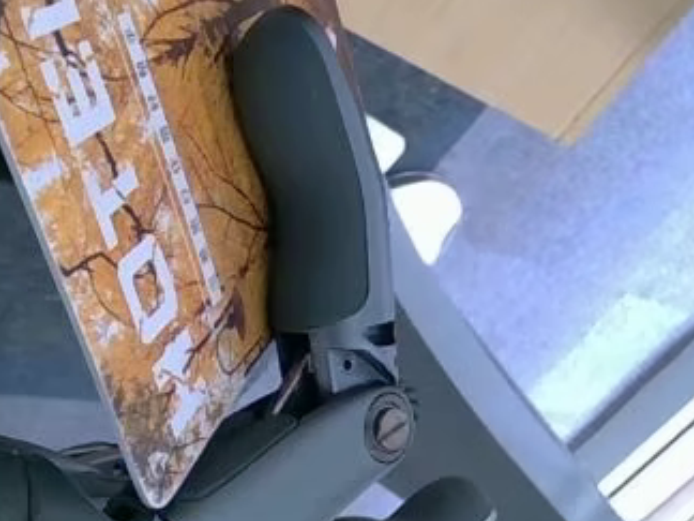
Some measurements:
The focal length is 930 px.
[INFO] farther from lens, the spot at 24,264 or the spot at 613,367: the spot at 613,367
[INFO] the spot at 598,449 depth from viewpoint: 3.80 meters
[INFO] closer to viewer the spot at 575,35 vs the spot at 570,333: the spot at 575,35
[INFO] the spot at 386,106 depth (from camera): 1.67 meters
